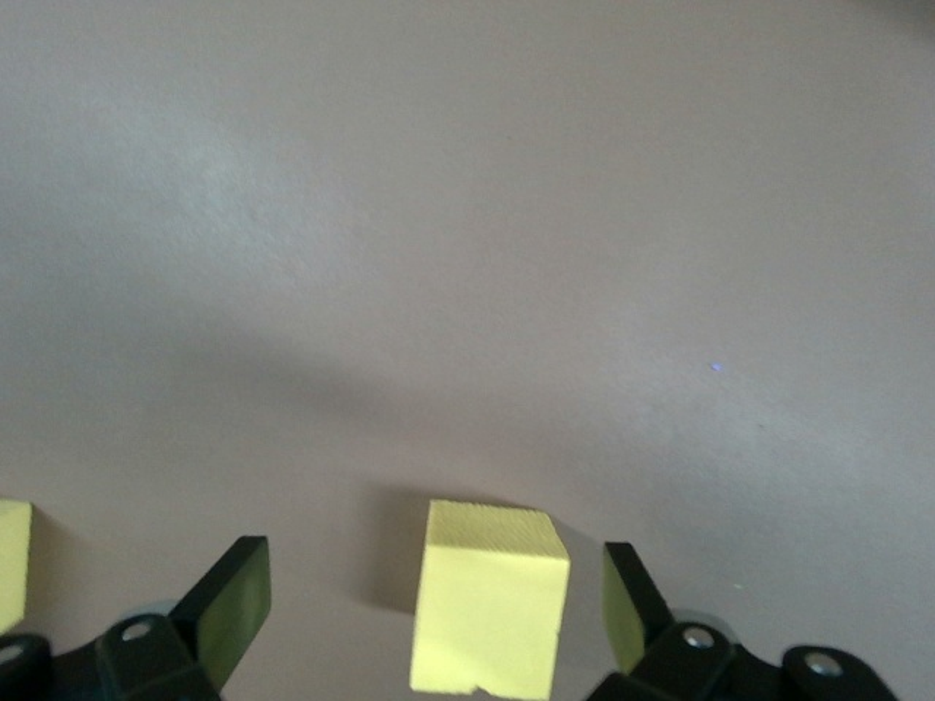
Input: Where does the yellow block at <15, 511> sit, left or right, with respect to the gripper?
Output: Left
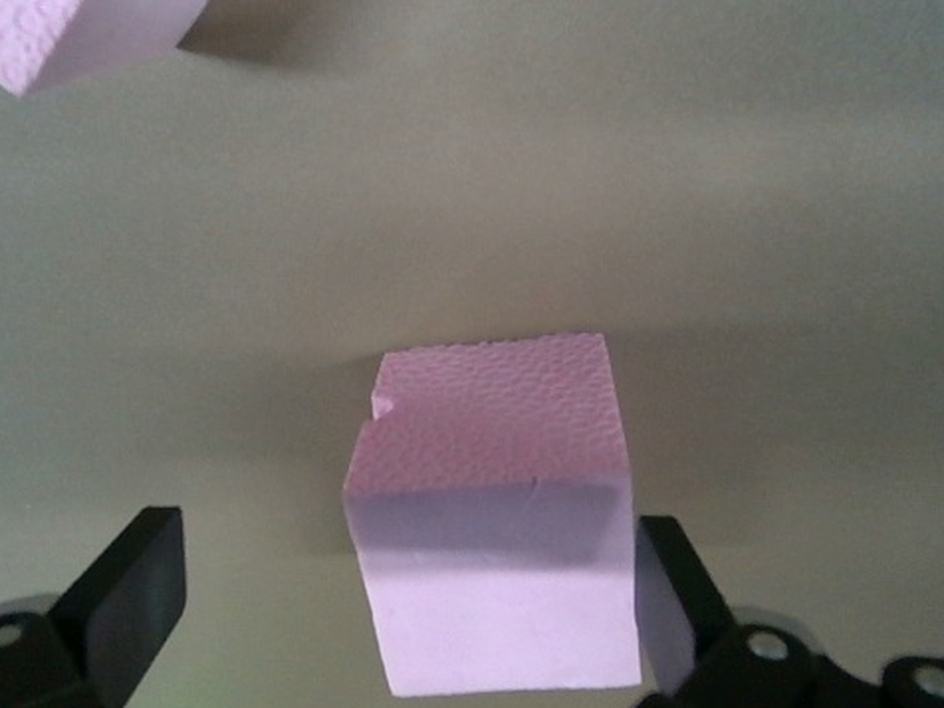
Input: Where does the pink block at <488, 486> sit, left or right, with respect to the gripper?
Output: Right
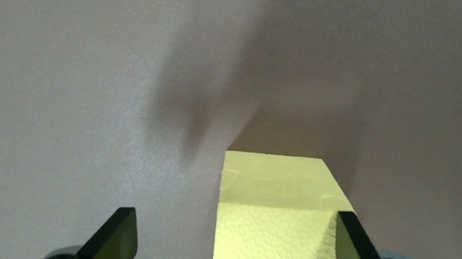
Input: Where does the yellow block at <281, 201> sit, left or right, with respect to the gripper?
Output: Right
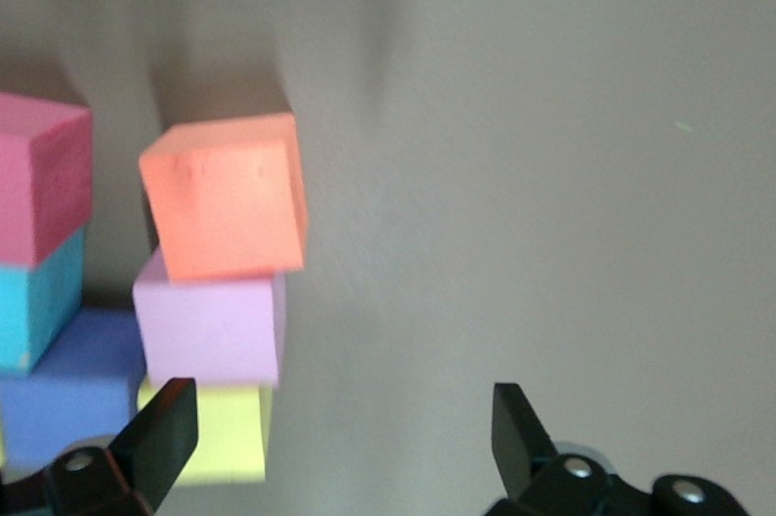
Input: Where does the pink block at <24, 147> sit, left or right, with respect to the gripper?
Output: Left
